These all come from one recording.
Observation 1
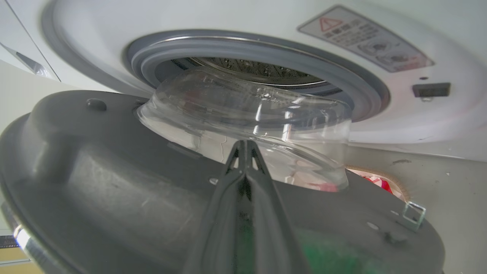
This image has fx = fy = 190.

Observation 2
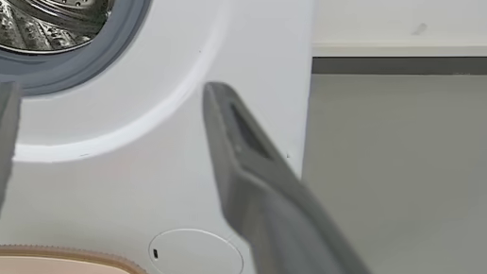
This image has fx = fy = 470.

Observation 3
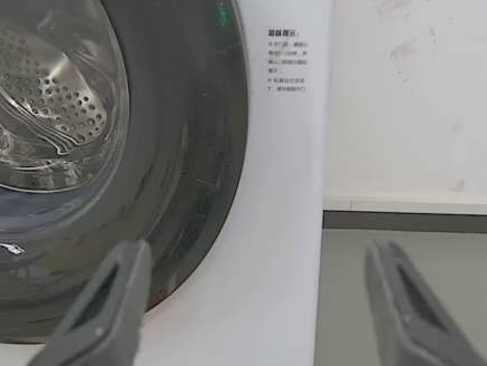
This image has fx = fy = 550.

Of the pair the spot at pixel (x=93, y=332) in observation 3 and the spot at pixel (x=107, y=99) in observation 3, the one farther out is the spot at pixel (x=107, y=99) in observation 3.
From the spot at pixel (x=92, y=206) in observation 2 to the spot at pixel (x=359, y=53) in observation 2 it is 718 mm.
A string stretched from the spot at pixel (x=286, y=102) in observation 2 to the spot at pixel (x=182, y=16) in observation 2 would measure 124 mm.
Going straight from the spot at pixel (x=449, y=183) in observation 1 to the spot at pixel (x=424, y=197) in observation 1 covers 66 mm.
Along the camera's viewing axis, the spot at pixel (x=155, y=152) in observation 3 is 439 mm out.
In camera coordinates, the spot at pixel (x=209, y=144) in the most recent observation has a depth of 413 mm.
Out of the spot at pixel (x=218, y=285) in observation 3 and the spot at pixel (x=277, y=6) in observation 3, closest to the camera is the spot at pixel (x=277, y=6) in observation 3.
